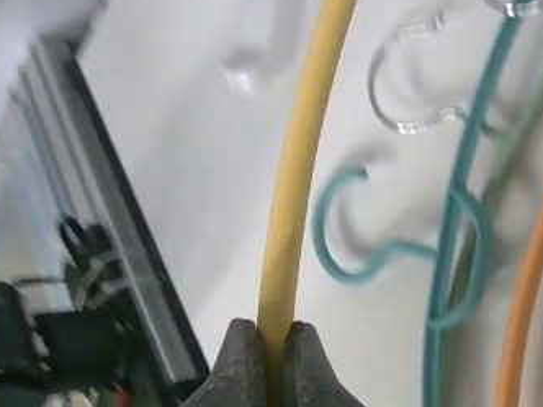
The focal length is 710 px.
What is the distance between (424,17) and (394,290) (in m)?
0.13

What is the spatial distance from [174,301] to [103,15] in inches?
9.73

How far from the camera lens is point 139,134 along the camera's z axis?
1.769ft

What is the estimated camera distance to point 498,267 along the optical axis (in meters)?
0.31

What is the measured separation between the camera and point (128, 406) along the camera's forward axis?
522mm

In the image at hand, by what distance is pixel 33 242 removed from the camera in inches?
26.45

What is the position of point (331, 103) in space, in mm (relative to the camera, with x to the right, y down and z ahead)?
(33, -54, 391)

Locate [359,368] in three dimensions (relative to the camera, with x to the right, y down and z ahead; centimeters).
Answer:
(4.6, 8.7, 36.7)

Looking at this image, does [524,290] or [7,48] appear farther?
[7,48]

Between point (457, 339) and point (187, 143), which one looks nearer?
point (457, 339)

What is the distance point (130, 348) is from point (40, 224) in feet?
0.66

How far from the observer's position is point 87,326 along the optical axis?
1.669ft

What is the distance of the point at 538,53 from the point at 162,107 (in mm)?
288

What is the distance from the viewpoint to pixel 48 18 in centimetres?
67.4

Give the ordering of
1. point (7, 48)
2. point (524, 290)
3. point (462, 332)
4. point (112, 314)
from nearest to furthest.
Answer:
point (524, 290) → point (462, 332) → point (112, 314) → point (7, 48)

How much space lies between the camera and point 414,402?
340 millimetres

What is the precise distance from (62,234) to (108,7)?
0.614 feet

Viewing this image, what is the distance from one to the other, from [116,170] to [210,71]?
0.15 m

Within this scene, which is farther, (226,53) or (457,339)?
(226,53)

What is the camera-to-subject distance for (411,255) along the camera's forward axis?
34.6 centimetres

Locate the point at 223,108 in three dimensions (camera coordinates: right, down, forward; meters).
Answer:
(-0.031, -0.061, 0.464)

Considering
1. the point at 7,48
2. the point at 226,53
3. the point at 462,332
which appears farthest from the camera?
the point at 7,48

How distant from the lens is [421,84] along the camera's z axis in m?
0.35
